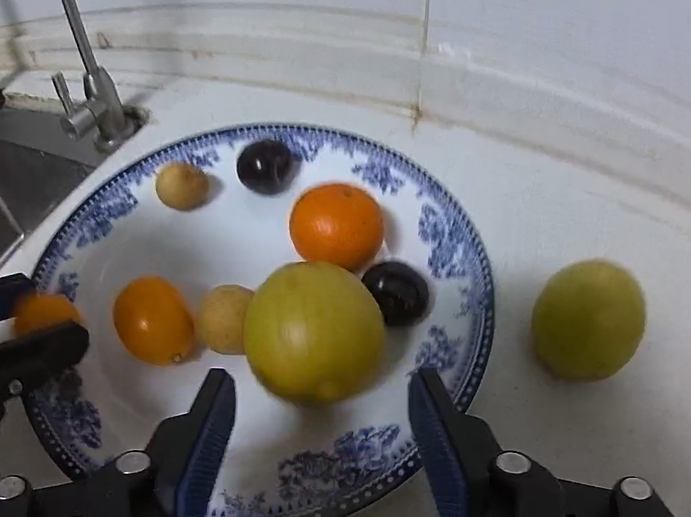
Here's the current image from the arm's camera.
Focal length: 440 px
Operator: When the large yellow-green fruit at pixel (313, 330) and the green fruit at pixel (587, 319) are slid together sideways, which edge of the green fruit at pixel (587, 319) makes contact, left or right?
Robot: Left.
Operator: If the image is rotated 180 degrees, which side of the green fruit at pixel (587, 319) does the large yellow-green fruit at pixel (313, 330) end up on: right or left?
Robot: Right.
